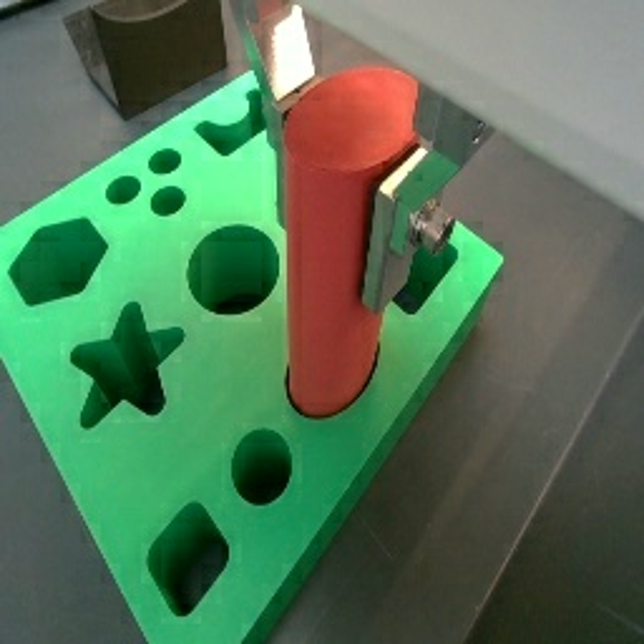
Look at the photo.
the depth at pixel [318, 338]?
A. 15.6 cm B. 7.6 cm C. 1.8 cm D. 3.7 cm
A.

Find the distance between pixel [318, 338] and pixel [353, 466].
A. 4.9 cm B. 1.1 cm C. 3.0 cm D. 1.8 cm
A.

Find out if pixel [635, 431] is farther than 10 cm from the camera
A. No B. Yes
B.

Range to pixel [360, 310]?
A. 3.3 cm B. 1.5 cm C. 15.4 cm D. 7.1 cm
C.

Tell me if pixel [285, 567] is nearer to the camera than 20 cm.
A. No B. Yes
B.

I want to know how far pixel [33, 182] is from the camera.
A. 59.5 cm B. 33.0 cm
B.

